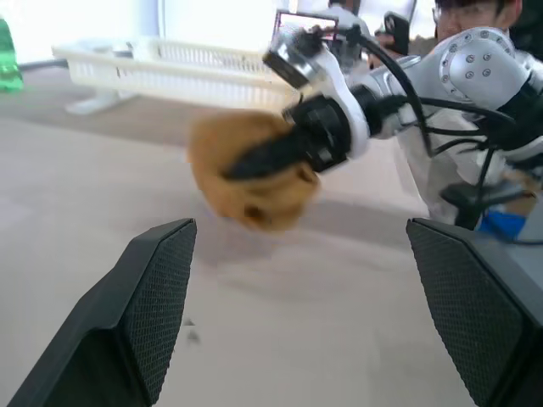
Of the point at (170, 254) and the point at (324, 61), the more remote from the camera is the point at (324, 61).
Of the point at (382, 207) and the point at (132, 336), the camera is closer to the point at (132, 336).
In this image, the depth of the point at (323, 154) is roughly 0.261 m.
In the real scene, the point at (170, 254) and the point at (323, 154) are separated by 0.198 m, point to point.
